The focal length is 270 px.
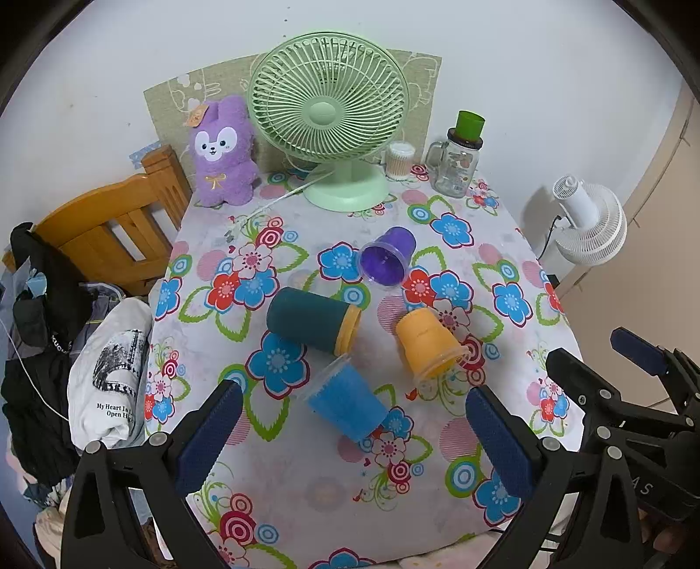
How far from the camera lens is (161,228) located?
0.577 meters

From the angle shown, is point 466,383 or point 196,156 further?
point 196,156

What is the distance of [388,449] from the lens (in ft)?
0.929

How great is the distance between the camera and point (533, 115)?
441 mm

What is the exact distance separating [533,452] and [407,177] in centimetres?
57.8

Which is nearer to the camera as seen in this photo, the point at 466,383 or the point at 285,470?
the point at 285,470

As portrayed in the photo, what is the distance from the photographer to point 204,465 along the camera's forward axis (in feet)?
0.237

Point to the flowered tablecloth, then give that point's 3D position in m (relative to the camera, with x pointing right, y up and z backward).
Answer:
[306, 482], at (-0.053, -0.206, -0.261)

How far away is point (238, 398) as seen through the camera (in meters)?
0.108

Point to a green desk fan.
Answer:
(328,118)

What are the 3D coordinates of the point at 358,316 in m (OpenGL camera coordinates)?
(0.008, -0.014, -0.329)

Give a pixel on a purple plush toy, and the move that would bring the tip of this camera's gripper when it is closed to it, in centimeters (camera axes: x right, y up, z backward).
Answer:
[223, 153], offset (-23.3, 30.9, -26.1)

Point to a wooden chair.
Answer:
(110, 237)

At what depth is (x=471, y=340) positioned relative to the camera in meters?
0.353

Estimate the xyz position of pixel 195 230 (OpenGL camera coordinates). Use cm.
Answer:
(-30.8, 14.7, -45.0)

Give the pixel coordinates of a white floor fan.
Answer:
(586,228)

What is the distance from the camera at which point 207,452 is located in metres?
0.076

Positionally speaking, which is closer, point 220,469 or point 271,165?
point 220,469

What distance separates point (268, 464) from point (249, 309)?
216 millimetres

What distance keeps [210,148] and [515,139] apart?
72.0 cm

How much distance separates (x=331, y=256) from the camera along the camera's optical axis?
0.419 meters

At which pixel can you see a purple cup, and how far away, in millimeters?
[387, 263], 391 millimeters

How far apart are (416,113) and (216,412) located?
2.030 feet
